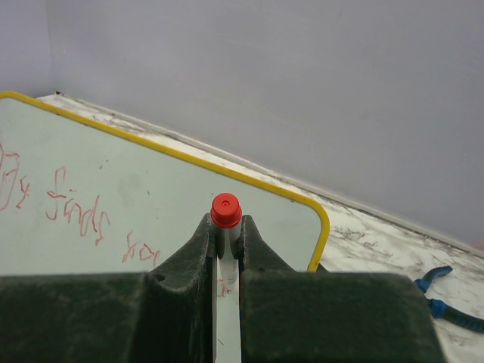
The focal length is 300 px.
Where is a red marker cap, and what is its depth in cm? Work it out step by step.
Location: (225, 213)
Endpoints: (226, 193), (226, 228)
Span in pixels = 228 - 193 = 35 px
True span ≈ 1.3 cm
Distance from the camera = focal length * true span / span in pixels = 300 * 1.3 / 35 = 11.1 cm
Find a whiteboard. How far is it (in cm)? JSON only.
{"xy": [98, 198], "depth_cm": 23.0}
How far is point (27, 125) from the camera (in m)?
0.243
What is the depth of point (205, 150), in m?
0.680
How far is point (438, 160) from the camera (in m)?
0.552
